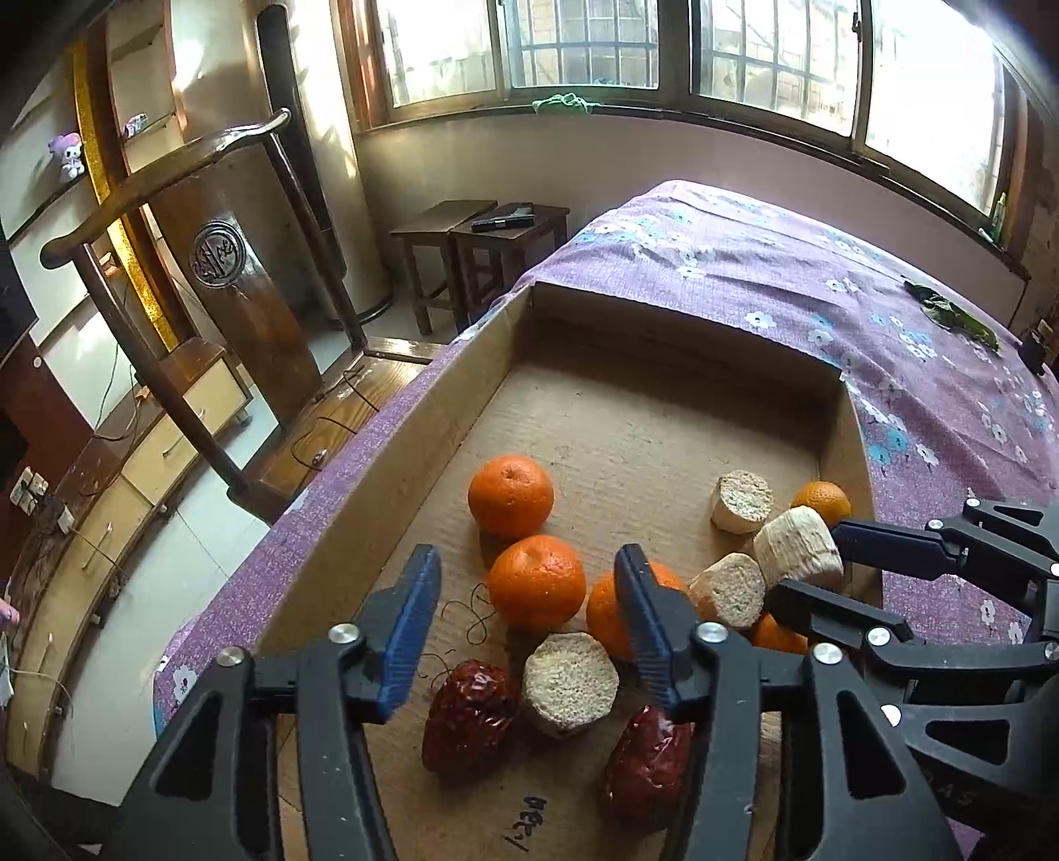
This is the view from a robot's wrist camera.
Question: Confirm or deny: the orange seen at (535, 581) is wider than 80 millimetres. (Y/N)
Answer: N

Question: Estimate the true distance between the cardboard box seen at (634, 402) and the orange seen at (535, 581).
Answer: The orange seen at (535, 581) lies at a distance from the cardboard box seen at (634, 402) of about 4.9 inches.

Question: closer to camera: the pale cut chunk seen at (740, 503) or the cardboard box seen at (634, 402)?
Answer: Of the pale cut chunk seen at (740, 503) and the cardboard box seen at (634, 402), the lower depth value goes to the pale cut chunk.

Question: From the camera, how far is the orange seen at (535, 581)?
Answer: The camera sees the orange seen at (535, 581) at a depth of 5.1 inches.

